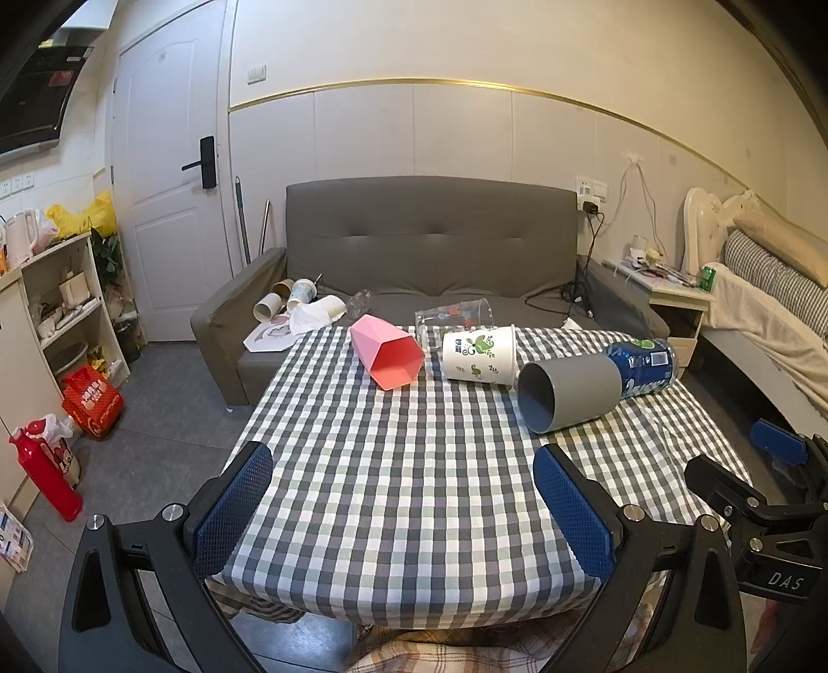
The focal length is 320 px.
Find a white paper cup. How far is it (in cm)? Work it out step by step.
Location: (484, 356)
Edges: (442, 359), (516, 354)
Span in the image = √((516 − 442)² + (359 − 354)²) = 74 px
True span ≈ 8.2 cm
Depth = focal length × true span / span in the image = 320 × 8.2 / 74 = 35.5 cm
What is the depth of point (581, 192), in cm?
107.6
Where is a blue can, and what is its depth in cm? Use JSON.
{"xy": [648, 363], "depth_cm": 29.9}
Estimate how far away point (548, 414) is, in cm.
30.4
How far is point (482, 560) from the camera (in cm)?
18.7
